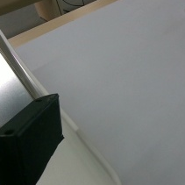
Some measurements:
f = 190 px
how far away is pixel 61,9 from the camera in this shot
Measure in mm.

1705 millimeters

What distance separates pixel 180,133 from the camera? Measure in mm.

193 millimeters

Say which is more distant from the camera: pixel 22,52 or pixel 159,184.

pixel 22,52

